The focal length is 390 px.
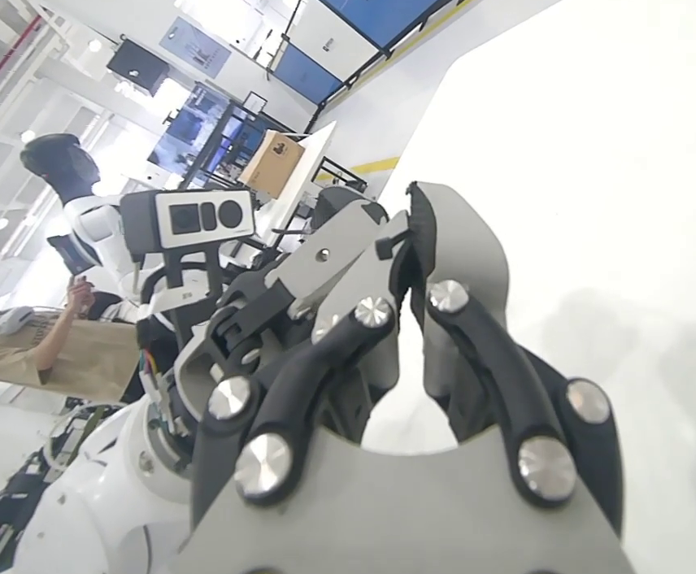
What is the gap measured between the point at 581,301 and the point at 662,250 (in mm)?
60

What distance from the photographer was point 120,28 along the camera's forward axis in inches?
179.41

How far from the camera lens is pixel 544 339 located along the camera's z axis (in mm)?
254

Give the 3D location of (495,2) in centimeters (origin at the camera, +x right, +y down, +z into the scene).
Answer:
(89.7, -172.4, 180.5)

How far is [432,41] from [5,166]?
5626mm

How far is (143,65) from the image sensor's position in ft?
16.099

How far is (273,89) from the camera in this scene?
194.67 inches

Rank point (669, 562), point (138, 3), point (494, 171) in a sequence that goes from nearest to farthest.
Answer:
point (669, 562)
point (494, 171)
point (138, 3)

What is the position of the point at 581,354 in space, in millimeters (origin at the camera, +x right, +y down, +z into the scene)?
(155, 43, 225)

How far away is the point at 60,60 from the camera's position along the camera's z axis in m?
5.053

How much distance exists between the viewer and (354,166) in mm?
2783

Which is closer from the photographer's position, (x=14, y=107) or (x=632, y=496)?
(x=632, y=496)

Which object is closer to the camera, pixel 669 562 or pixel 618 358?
pixel 669 562

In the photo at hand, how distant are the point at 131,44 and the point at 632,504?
20.666 feet

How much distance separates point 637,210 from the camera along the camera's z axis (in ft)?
0.699

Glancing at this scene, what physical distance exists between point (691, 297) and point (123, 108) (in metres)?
6.567

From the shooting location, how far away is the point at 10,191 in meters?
5.374

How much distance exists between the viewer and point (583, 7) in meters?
0.318

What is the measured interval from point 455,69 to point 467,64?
0.035 meters

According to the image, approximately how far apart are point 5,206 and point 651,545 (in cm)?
692.2

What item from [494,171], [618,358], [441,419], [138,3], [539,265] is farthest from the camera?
[138,3]

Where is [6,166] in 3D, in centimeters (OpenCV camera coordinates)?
(-417.2, -160.5, 527.8)

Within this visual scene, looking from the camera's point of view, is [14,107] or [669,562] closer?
[669,562]
